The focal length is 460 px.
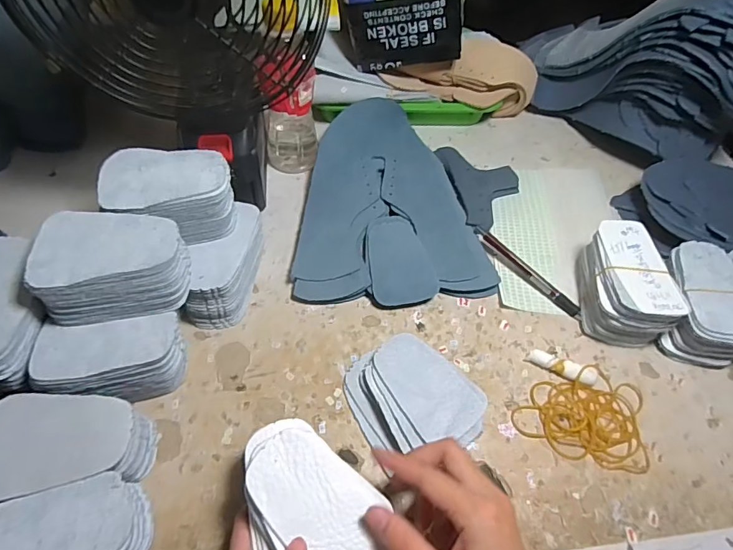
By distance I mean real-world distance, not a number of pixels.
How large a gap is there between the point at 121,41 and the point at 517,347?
403 millimetres

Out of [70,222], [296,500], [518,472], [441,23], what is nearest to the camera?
[296,500]

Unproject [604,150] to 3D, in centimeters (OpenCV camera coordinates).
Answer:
(31.1, -16.3, 58.7)

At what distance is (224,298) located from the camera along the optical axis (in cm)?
40.2

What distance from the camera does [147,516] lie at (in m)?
0.319

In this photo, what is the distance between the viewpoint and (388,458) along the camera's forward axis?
32.1cm

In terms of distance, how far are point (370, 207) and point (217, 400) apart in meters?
0.245

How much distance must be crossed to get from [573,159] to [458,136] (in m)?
0.150

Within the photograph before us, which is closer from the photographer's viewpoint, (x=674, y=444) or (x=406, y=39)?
(x=674, y=444)

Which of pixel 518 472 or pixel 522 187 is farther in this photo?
pixel 522 187

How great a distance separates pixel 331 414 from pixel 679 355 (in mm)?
325

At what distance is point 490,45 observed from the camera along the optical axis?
0.604m

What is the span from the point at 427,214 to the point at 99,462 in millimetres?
358

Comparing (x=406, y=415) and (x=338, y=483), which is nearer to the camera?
(x=338, y=483)

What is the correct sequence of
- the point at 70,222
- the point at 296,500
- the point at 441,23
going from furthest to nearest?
the point at 441,23
the point at 70,222
the point at 296,500

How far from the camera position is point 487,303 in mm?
462

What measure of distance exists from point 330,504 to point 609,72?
21.70 inches

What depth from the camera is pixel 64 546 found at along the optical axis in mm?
288

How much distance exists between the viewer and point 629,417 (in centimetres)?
40.5

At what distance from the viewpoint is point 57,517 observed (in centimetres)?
29.6

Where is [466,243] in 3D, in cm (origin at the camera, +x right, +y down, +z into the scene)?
(10.5, -3.4, 48.1)

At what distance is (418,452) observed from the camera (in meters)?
0.323

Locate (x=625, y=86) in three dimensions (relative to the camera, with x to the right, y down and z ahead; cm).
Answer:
(30.9, -22.5, 53.0)
